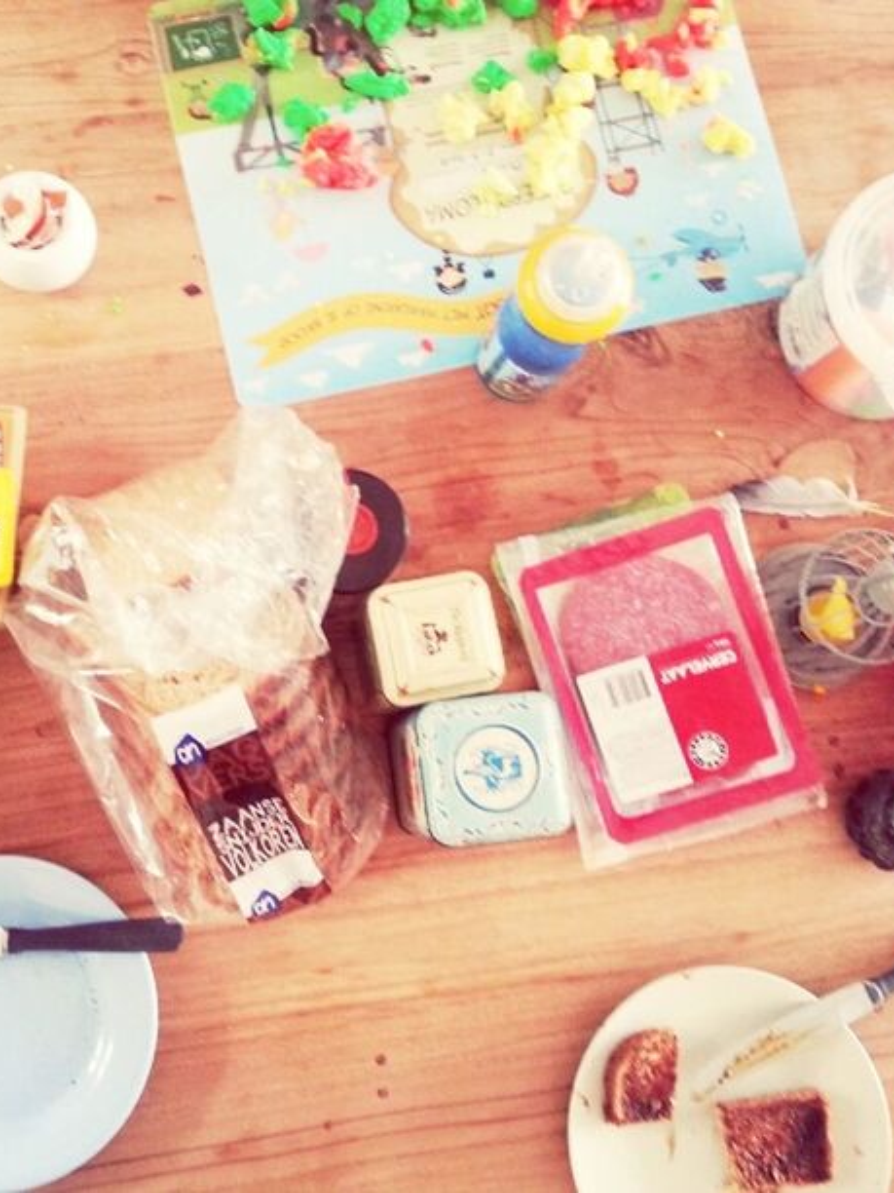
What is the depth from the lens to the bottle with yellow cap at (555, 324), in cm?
73.2
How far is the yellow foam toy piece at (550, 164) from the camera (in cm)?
86.9
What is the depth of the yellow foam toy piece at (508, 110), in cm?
87.1
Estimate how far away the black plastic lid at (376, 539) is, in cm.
79.5
